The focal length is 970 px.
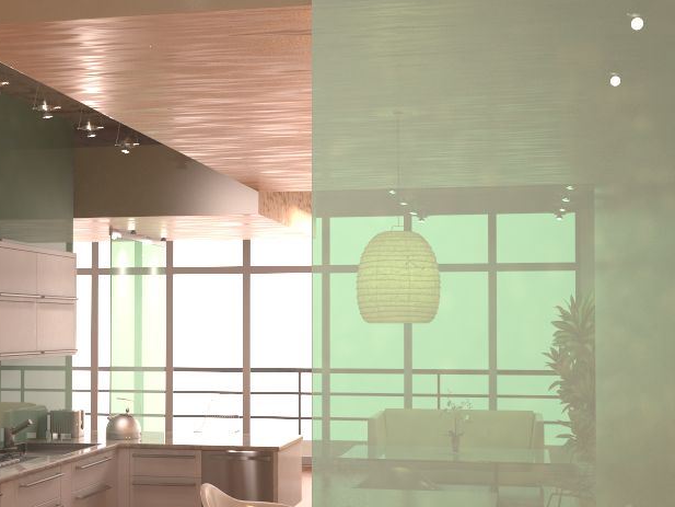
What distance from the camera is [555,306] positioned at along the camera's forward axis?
1946 millimetres

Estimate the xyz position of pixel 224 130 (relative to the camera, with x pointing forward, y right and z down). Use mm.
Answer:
(5230, -604, -655)

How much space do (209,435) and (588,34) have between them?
5.94 m

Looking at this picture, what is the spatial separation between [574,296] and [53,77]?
286 cm

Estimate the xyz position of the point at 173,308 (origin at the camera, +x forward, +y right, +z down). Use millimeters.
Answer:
(12319, -2095, 702)

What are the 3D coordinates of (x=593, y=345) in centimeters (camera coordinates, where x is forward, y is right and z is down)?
(193, 51, 18)

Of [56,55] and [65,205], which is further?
[65,205]

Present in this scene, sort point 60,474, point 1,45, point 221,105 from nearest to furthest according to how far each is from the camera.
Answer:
point 1,45 < point 221,105 < point 60,474

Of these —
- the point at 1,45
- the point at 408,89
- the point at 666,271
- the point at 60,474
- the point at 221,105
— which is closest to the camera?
the point at 666,271

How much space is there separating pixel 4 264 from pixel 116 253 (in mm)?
2700

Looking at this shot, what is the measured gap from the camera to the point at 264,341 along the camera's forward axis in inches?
475

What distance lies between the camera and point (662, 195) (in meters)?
1.92

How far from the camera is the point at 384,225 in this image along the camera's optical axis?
2.02 m

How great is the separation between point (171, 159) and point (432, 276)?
6.03m

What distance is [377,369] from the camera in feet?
6.58

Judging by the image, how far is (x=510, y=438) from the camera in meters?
1.94

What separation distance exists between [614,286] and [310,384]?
399 inches

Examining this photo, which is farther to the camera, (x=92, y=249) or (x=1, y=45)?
(x=92, y=249)

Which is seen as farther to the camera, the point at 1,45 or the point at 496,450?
the point at 1,45

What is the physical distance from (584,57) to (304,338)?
399 inches

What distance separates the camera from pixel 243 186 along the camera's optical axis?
7646mm

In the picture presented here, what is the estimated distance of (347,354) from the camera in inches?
79.4

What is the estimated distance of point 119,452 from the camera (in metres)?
6.93
